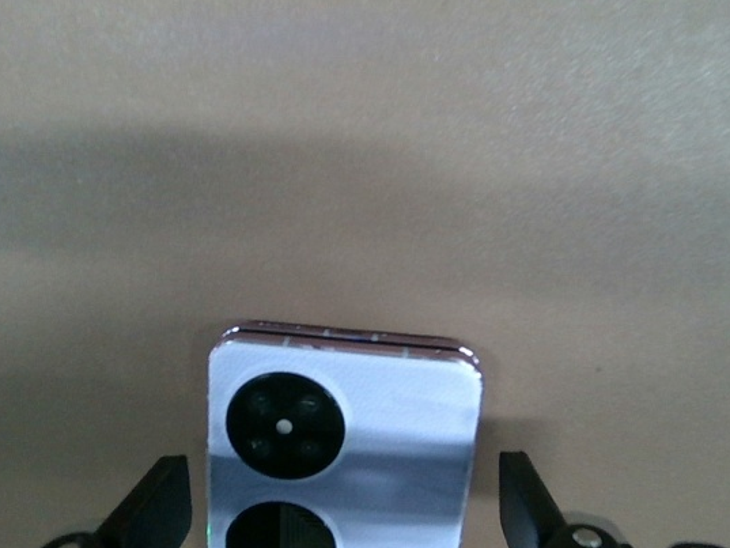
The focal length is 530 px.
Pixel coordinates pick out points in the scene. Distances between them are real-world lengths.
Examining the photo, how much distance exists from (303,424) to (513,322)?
6.3 cm

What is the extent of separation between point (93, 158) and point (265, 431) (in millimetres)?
86

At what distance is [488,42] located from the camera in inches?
5.04

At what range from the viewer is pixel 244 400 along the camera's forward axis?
13.6 centimetres

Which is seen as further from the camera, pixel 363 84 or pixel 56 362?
pixel 56 362

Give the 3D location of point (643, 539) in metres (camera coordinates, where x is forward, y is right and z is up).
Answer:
(0.159, 0.086, -0.082)

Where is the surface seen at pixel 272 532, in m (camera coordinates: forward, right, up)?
(0.146, -0.026, -0.072)

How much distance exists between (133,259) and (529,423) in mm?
122

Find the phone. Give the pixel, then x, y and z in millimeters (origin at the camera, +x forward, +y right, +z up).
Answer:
(344, 473), at (140, -5, -53)

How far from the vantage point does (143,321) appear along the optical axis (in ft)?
0.50

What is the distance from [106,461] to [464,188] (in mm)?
136

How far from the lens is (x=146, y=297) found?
15.0 centimetres

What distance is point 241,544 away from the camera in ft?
0.48

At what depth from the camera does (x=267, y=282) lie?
0.482 feet

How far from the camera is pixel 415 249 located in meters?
0.14

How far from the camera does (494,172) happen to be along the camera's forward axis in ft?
0.44

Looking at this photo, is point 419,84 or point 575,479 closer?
point 419,84
